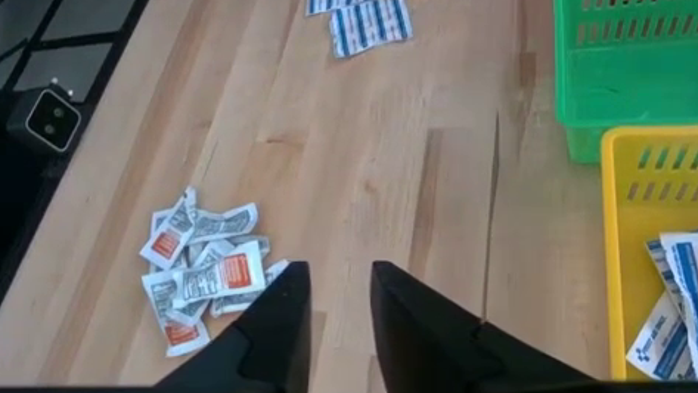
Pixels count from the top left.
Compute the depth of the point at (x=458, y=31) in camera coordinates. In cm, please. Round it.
About 37 centimetres

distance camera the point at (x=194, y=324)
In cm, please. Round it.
About 30 centimetres

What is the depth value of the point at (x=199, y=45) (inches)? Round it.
About 18 inches

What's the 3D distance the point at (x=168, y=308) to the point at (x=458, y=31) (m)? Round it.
About 0.29 metres

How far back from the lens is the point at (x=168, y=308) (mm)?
About 304 millimetres

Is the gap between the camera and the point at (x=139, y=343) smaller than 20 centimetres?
No

